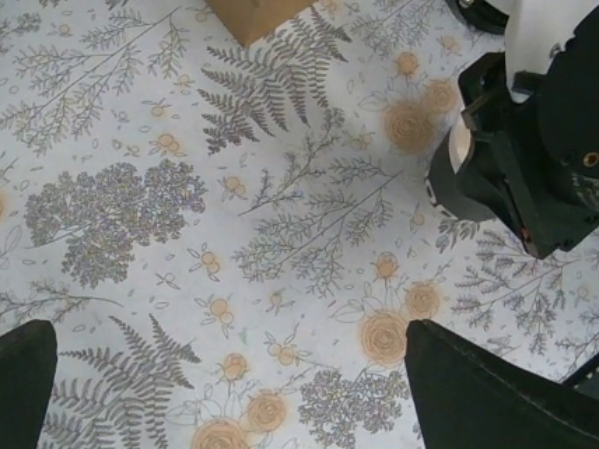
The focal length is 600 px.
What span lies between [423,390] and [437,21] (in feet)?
1.496

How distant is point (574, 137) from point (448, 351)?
0.096 m

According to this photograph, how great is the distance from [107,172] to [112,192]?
16mm

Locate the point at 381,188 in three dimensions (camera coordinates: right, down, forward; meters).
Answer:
(0.063, -0.028, 0.486)

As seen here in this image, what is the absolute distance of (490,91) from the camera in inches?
10.54

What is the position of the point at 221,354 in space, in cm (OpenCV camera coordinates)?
(-5.6, 9.4, 42.7)

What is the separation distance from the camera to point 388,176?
1.605 feet

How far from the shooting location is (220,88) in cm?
47.3

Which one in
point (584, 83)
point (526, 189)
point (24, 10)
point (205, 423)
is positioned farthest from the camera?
point (24, 10)

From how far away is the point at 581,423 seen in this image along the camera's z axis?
0.084 metres

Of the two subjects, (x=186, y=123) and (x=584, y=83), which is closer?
(x=584, y=83)

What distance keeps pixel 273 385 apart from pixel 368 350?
77 mm

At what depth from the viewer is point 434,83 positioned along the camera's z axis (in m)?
0.518

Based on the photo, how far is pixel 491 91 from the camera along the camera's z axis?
0.879 ft

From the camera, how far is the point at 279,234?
1.501 feet

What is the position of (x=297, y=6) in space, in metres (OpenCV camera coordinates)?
(-0.003, -0.173, 0.487)

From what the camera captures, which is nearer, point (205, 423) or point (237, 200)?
point (205, 423)

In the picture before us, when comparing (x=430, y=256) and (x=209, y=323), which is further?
(x=430, y=256)

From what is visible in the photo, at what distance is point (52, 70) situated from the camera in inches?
17.50

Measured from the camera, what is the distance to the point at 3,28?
44.3 centimetres

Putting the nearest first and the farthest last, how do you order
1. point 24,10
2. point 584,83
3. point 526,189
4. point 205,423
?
point 584,83 → point 526,189 → point 205,423 → point 24,10

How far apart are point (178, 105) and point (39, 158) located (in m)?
0.111
